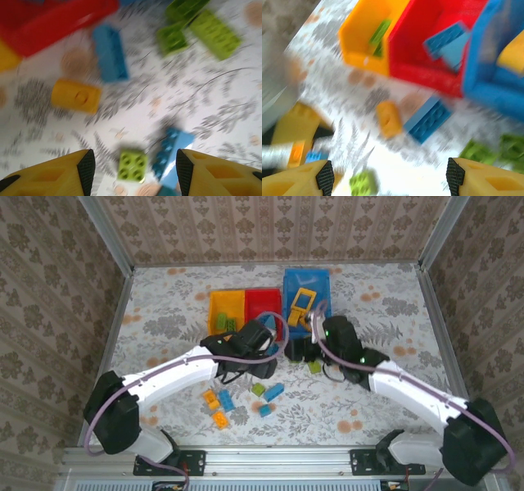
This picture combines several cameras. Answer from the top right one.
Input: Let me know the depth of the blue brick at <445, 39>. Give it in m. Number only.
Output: 0.295
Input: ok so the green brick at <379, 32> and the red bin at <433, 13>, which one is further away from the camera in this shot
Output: green brick
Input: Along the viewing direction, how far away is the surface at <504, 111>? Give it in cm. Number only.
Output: 20.5
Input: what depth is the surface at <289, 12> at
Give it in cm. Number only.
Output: 61.4
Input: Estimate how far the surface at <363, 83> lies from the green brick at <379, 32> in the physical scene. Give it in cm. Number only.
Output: 11.8
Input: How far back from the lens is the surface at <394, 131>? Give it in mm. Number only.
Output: 267
